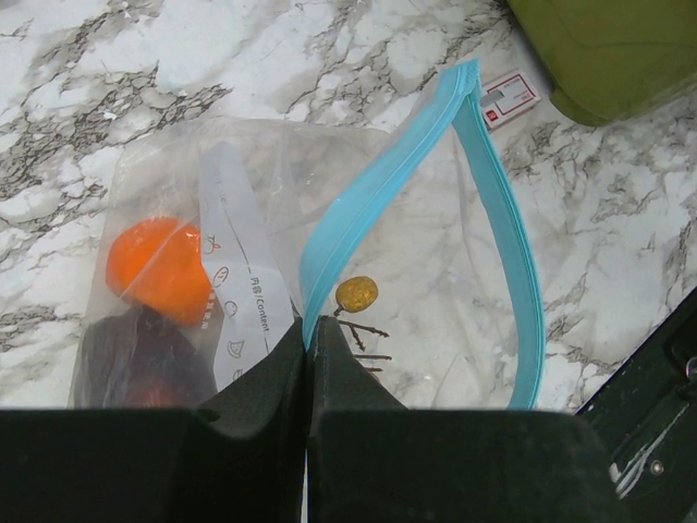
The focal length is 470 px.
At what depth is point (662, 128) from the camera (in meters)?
0.492

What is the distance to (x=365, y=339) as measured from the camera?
0.353 m

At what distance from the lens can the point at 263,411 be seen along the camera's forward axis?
0.075 m

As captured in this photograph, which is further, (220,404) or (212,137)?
(212,137)

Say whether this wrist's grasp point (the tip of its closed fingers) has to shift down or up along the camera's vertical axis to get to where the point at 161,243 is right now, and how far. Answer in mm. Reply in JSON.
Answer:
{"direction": "up", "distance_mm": 32}

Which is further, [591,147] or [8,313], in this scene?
[591,147]

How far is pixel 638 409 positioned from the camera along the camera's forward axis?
16.02 inches

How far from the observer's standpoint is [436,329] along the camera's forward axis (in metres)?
0.371

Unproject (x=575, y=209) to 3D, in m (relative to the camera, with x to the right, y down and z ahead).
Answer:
(0.208, -0.047, 0.437)

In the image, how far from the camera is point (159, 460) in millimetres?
31

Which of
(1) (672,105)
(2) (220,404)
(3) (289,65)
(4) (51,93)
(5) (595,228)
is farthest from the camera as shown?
(1) (672,105)

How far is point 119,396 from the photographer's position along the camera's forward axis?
11.59 inches

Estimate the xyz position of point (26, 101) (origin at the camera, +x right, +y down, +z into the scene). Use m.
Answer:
(-0.224, -0.111, 0.320)

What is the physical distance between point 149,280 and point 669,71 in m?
0.407

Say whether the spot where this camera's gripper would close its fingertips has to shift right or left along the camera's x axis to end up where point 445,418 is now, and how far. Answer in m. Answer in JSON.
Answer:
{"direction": "right", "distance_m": 0.018}

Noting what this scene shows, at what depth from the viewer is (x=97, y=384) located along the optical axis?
0.294 meters

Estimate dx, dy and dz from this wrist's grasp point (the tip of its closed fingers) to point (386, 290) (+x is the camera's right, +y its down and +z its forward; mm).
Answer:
(40, 2, 218)

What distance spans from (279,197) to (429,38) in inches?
8.39

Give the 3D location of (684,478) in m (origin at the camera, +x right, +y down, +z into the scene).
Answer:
(0.285, 0.185, 0.401)

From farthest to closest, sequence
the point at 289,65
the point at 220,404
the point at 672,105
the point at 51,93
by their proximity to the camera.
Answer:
the point at 672,105 > the point at 289,65 > the point at 51,93 > the point at 220,404

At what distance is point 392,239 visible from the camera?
37.7 cm

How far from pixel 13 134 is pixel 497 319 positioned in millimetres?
382

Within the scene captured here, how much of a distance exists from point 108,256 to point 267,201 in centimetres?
11.6

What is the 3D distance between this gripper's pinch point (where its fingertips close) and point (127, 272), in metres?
0.195

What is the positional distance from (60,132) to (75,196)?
0.049 meters

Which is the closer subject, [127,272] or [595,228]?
[127,272]

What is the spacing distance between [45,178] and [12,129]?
1.62 inches
